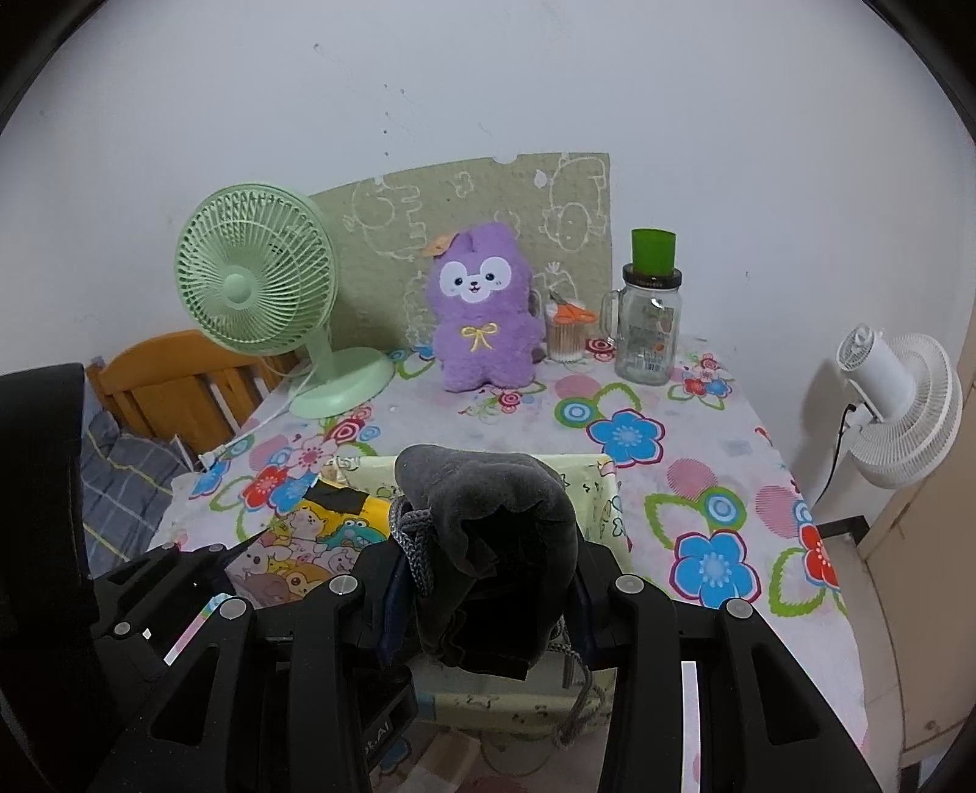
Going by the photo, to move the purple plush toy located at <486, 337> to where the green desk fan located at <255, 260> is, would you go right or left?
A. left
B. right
A

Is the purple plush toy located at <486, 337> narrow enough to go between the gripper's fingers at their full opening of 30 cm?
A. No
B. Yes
B

